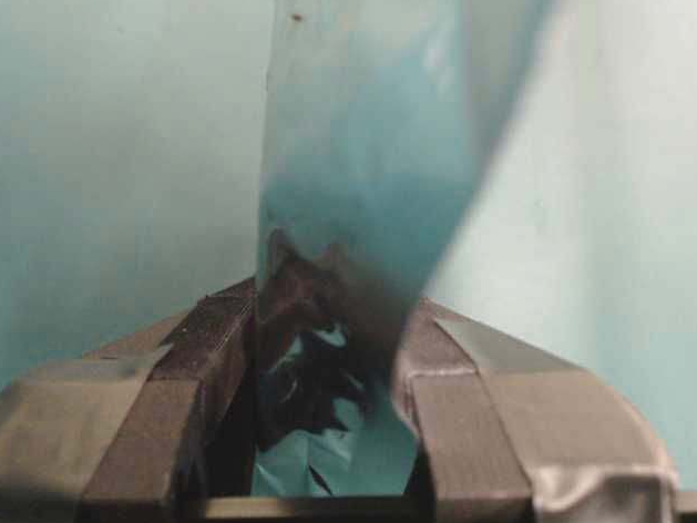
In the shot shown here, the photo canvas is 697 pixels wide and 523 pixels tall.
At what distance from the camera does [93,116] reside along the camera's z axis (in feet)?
0.582

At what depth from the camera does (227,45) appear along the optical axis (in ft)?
0.653

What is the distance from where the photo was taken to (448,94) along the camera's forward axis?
201 mm

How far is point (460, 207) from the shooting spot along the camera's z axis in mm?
190

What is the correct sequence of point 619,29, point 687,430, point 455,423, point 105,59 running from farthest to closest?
1. point 619,29
2. point 105,59
3. point 687,430
4. point 455,423

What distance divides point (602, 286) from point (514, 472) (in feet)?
0.389

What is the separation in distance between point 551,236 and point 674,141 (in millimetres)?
60

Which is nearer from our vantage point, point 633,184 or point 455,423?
point 455,423

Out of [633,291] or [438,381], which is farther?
[633,291]

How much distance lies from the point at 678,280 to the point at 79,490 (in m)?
0.162

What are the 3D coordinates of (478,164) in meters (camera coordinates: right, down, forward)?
(0.036, -0.027, 0.195)

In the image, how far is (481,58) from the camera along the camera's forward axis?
0.212 metres

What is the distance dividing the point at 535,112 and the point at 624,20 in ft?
0.203

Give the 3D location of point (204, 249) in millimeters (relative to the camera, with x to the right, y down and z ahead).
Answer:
(-33, -3, 163)

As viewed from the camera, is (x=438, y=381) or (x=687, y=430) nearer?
(x=438, y=381)

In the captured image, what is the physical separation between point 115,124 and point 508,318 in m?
0.109

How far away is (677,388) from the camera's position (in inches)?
6.55

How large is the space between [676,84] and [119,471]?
215 millimetres

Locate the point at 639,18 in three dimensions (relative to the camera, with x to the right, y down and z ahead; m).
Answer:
(0.099, -0.083, 0.240)

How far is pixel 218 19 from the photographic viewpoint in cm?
20.4

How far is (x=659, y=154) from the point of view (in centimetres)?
20.7

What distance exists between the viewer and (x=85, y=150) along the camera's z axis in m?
0.172

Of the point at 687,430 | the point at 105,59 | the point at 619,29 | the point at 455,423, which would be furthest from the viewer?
the point at 619,29
